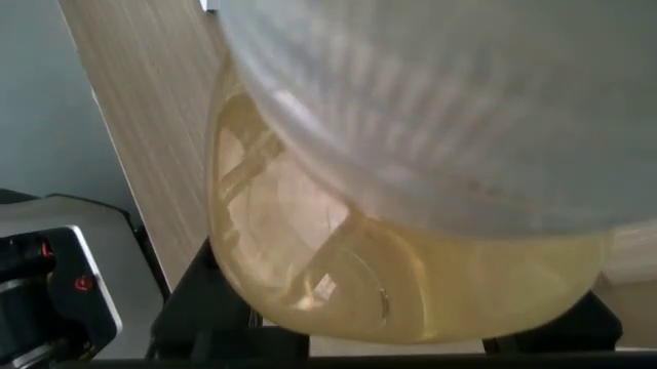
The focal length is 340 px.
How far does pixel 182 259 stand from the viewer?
10.87 inches

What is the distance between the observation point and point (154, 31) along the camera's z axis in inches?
13.76

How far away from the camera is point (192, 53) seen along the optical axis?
0.354m

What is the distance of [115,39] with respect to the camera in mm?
331

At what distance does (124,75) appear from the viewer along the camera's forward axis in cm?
32.0

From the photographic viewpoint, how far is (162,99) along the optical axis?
32.4 centimetres

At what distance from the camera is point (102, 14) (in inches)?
13.27
